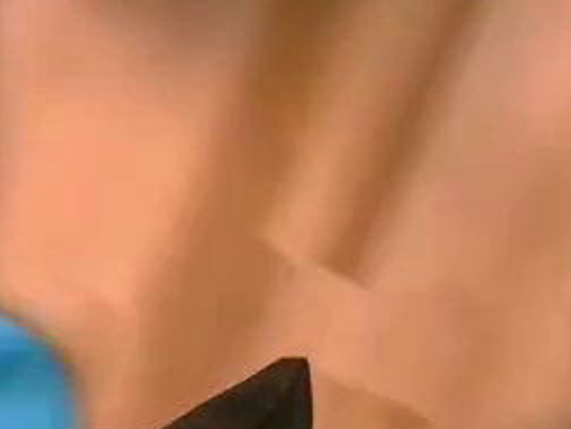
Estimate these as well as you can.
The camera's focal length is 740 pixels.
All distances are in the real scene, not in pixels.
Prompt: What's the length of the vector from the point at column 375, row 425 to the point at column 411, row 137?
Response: 5 in

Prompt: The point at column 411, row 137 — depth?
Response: 12 in

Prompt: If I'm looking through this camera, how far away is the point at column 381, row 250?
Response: 12 in

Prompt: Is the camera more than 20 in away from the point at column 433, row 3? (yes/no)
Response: No

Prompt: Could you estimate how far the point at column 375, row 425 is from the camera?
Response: 12 in

